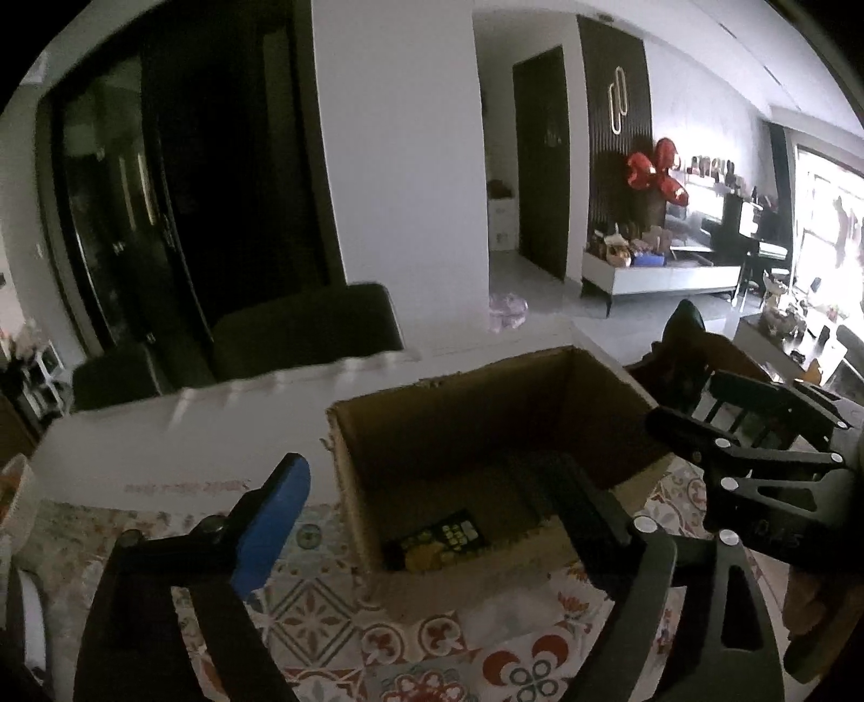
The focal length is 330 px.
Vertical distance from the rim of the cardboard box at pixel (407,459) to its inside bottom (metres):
0.136
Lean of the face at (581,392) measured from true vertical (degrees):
3
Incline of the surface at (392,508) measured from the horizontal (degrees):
8
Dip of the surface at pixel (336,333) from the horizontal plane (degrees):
65
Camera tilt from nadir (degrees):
57
